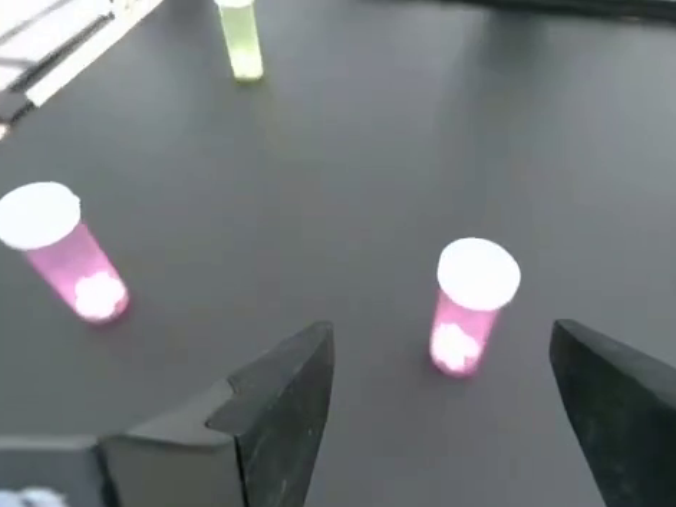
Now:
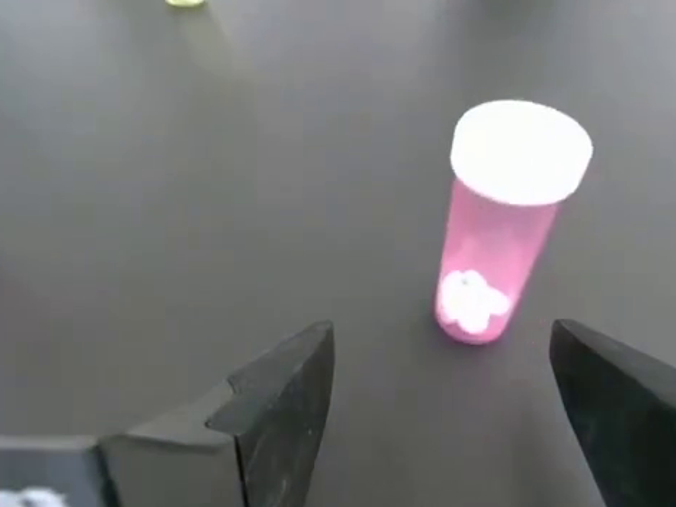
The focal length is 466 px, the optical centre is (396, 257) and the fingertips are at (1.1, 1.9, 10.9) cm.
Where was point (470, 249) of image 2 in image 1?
[452, 312]
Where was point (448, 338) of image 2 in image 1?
[438, 372]
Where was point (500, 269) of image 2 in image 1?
[472, 324]
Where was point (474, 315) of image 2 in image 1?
[454, 357]
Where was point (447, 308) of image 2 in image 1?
[436, 350]
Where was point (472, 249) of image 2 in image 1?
[454, 312]
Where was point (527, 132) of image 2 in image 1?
[483, 263]
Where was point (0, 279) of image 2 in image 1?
[145, 315]
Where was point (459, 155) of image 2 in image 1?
[443, 274]
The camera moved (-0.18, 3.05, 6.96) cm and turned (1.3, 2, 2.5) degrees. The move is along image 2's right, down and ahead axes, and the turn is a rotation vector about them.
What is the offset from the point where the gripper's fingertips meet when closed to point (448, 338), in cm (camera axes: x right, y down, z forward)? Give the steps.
Match in image 1: (438, 372)
Lens distortion: small
With the camera's turn undone = (438, 372) rotated by (-1.3, -2, -2.5) degrees = (427, 381)
Shift in y = 381 - 338 = 43 px
Pixels from centre = 381 - 257 = 124 px
Depth = (focal length × move down - pixels from centre × move ahead) / shift = (466 × 3.05 - 124 × 6.96) / 43 = (1421.3 - 863.04) / 43 = 558.26 / 43 = 13.0 cm
Right of the camera = (x - centre x) × depth / focal length = (448 - 396) × 13.0 / 466 = 1.5 cm
Down from the camera = (y - centre y) × depth / focal length = (338 - 257) × 13.0 / 466 = 2.3 cm
From the fingertips = (right, down, depth) - fingertips = (1.5, 2.3, 13.0) - (1.1, 1.9, 10.9) = (0.4, 0.4, 2.1) cm
Between the fingers? no
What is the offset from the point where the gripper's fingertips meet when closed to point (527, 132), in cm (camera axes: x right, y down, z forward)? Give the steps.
Match in image 1: (483, 263)
Lens distortion: small
With the camera's turn undone = (483, 263) rotated by (-1.3, -2, -2.5) degrees = (467, 270)
Shift in y = 270 - 132 = 138 px
Pixels from centre = 270 - 257 = 13 px
Depth = (focal length × move down - pixels from centre × move ahead) / shift = (466 × 3.05 - 13 × 6.96) / 138 = (1421.3 - 90.48) / 138 = 1330.82 / 138 = 9.6 cm
Right of the camera = (x - centre x) × depth / focal length = (527 - 396) × 9.6 / 466 = 2.7 cm
Down from the camera = (y - centre y) × depth / focal length = (132 - 257) × 9.6 / 466 = -2.6 cm
From the fingertips = (right, down, depth) - fingertips = (2.7, -2.6, 9.6) - (1.1, 1.9, 10.9) = (1.6, -4.5, -1.3) cm
Between the fingers? no
